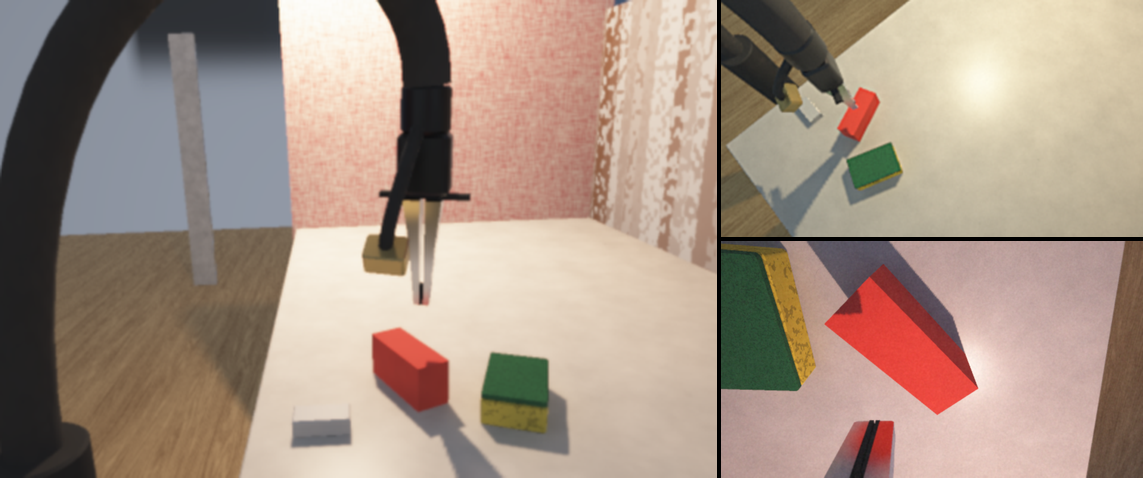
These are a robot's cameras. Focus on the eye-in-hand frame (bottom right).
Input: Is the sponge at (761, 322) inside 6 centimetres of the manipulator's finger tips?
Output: no
